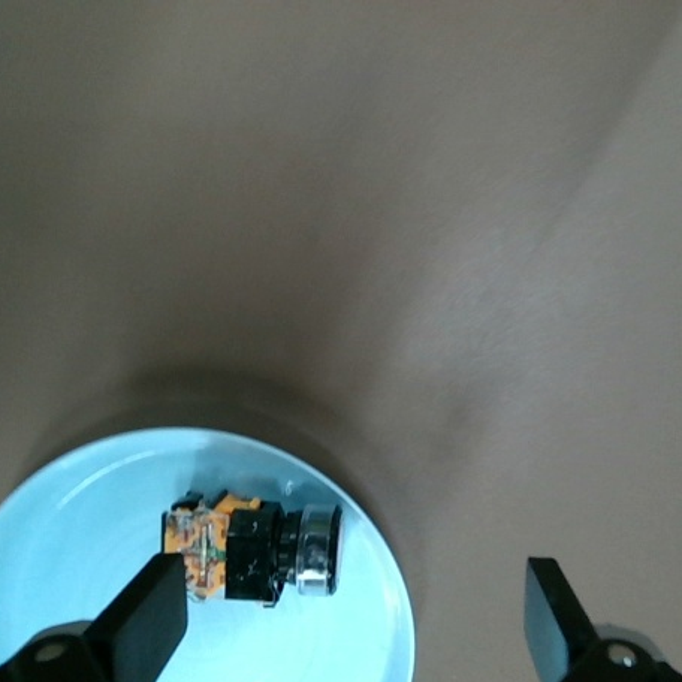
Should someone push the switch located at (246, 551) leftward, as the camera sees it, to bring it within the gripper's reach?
No.
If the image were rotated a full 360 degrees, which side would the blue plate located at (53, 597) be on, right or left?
Left.
